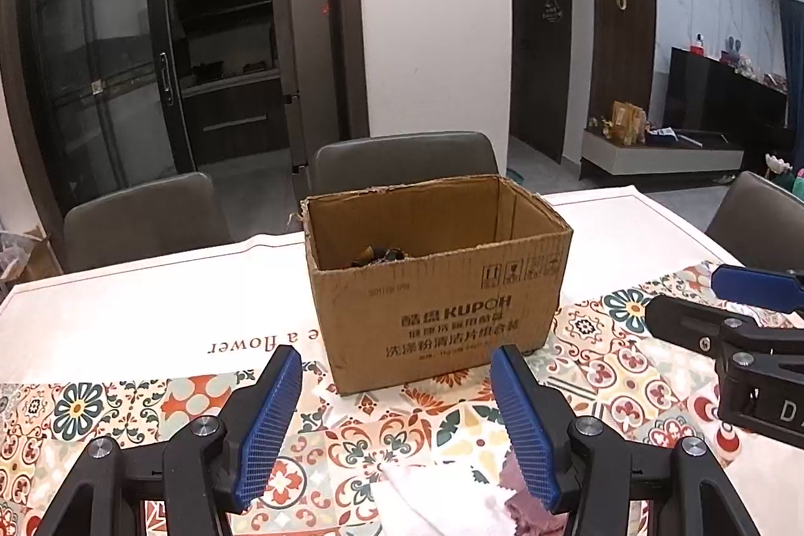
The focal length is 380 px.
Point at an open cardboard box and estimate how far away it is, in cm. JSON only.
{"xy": [438, 285], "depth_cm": 30.6}
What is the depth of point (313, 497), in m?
0.27
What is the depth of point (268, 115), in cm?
302.2
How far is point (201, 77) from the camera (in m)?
2.89
